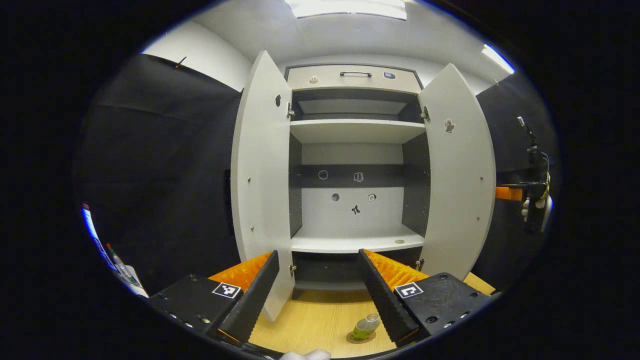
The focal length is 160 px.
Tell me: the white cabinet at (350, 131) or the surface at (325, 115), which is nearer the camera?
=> The white cabinet at (350, 131).
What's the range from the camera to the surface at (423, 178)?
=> 48.0 centimetres.
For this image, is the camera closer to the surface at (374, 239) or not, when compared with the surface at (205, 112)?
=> Yes.
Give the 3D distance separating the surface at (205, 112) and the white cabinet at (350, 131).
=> 84.0 centimetres.
